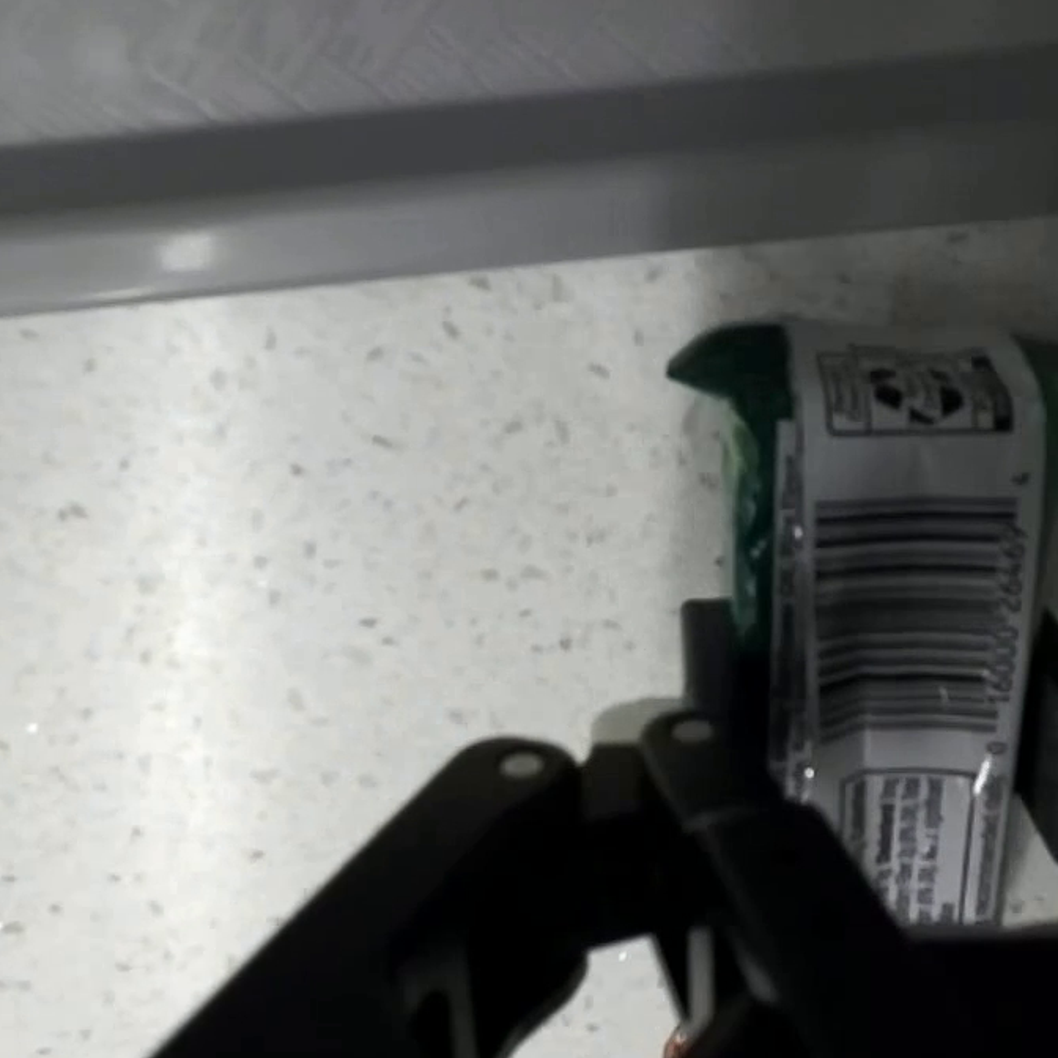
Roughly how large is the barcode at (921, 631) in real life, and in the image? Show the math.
True span ≈ 3.0 cm
Opposite edges: (918, 500), (924, 728)
Span in the image = √((924 − 918)² + (728 − 500)²) = 228 px
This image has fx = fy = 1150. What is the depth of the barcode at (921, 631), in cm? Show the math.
Depth = focal length × true span ÷ span in the image = 1150 × 3.0 ÷ 228 = 15.1 cm
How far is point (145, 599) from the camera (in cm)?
18.0
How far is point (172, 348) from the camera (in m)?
0.166
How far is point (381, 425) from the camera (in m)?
0.171
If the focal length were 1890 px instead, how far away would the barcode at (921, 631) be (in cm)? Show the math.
Depth = focal length × true span ÷ span in the image = 1890 × 3.0 ÷ 228 = 24.9 cm
